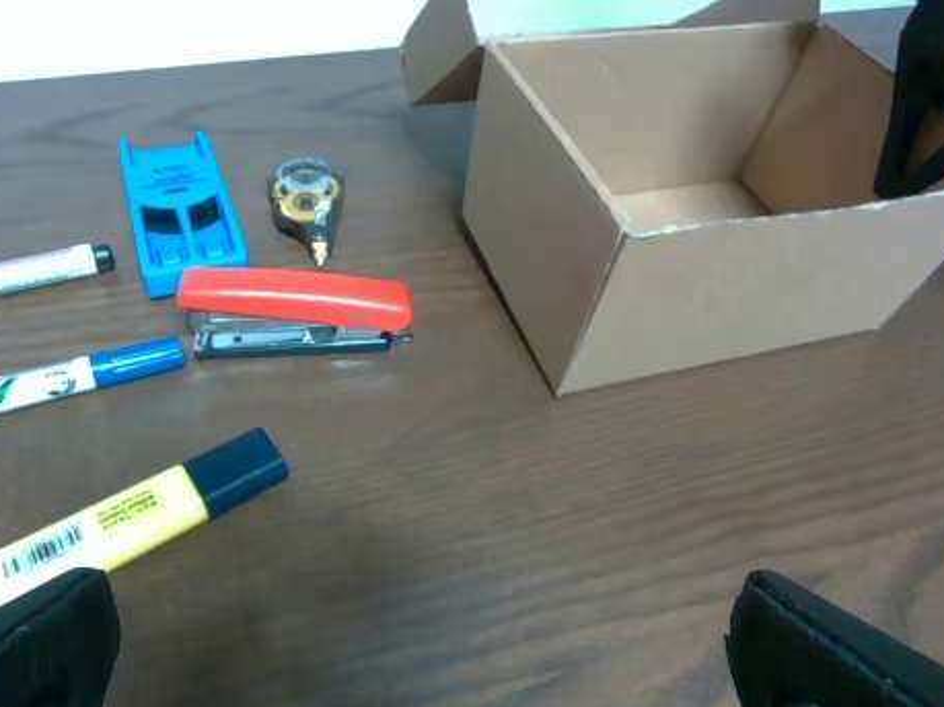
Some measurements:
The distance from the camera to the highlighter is 24 centimetres.
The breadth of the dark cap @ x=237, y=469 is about 3 centimetres.
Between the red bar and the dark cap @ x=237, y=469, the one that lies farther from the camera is the red bar.
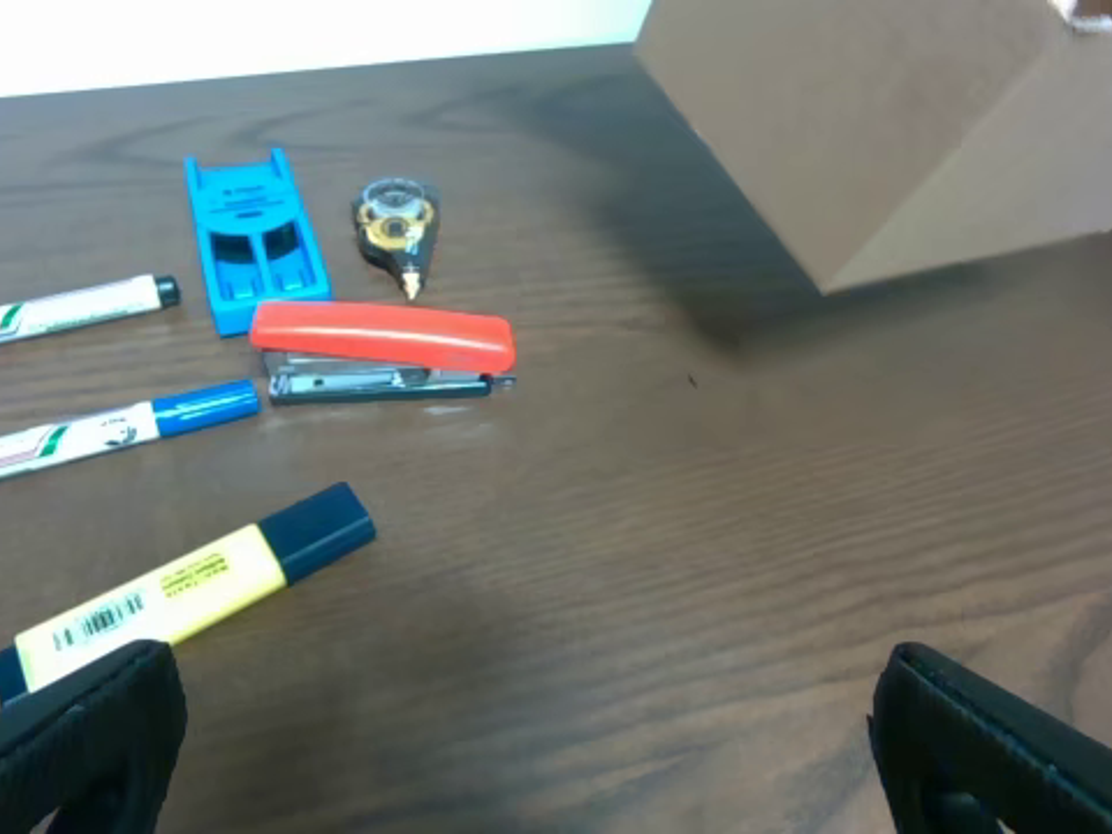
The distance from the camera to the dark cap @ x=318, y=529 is 25 centimetres.
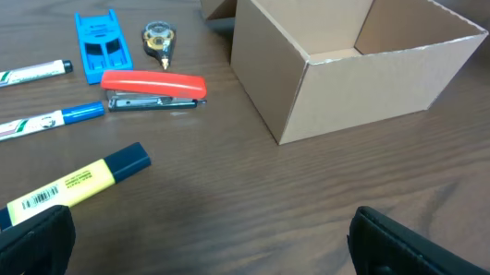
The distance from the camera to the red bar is 30 centimetres.
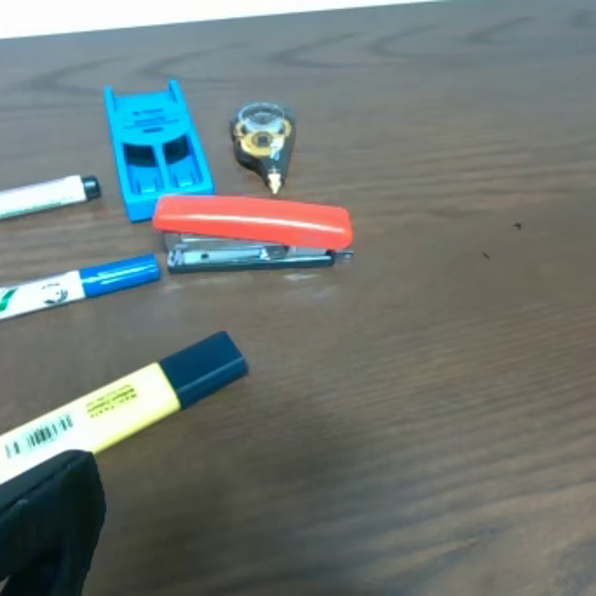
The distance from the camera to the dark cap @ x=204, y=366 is 25 centimetres.
